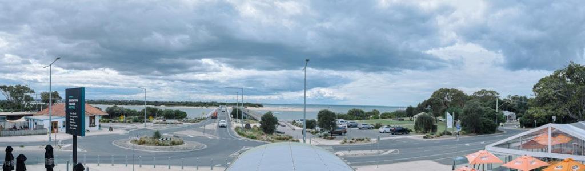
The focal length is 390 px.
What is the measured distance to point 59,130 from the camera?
166ft

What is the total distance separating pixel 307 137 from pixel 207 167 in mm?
25633

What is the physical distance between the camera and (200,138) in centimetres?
4584

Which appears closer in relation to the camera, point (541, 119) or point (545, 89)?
point (545, 89)

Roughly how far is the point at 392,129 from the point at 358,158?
2906cm

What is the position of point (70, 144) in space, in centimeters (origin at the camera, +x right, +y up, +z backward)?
(-2110, -562, -3703)

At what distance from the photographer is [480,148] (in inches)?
1528

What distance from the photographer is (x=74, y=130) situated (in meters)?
17.1

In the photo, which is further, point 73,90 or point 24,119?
point 24,119

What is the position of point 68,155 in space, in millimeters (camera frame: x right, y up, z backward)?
(-16687, -5221, -29062)

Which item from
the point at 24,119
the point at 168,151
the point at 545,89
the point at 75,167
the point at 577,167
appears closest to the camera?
the point at 75,167

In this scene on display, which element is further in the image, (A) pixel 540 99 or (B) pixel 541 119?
(B) pixel 541 119

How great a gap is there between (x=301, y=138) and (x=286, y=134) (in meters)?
2.98

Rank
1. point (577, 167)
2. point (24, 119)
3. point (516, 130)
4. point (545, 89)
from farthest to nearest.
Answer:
point (516, 130) → point (24, 119) → point (545, 89) → point (577, 167)

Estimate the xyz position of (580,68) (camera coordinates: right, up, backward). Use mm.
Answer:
(29249, 1768, -39531)

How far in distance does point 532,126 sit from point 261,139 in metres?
55.0

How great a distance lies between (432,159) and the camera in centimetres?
2970

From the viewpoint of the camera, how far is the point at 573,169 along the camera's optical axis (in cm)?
1596

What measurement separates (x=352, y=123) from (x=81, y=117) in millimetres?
60483

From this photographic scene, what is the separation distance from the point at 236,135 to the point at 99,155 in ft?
72.3

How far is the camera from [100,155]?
29359 mm

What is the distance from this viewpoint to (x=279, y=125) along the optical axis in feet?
250

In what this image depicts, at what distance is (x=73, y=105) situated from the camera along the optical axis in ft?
56.0
